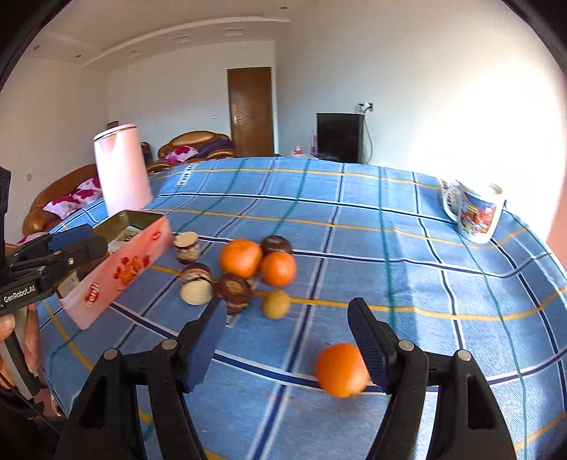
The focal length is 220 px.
Could you estimate how far pixel (328,96) is from the camera? Report lengths in m. Leave out the unit.

1.93

From this vantage point, how far off is pixel (281,73)? Report lengths in m. Leave out the unit.

3.08

From the camera's point of view, how much farther is pixel (230,92) than pixel (374,364)? Report lengths in m. Leave out the unit.

3.35

Give me the depth of pixel (299,392). Report lengths in m. Leave out the unit.

0.13

